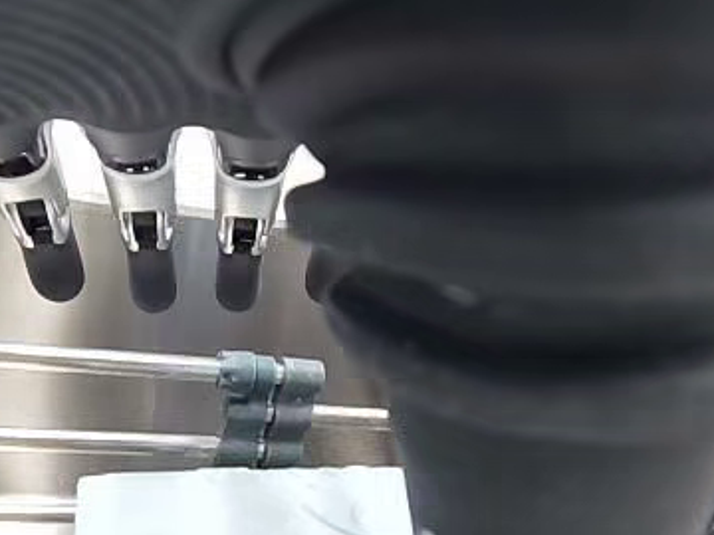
Between the point at <147, 72> and the point at <568, 157>, the greater distance from the camera belongs to the point at <147, 72>.
The picture puts the point at <399, 310> at a depth of 6.9 cm.
From the viewpoint of this photo, the point at <391, 260> is 6.4 cm away.
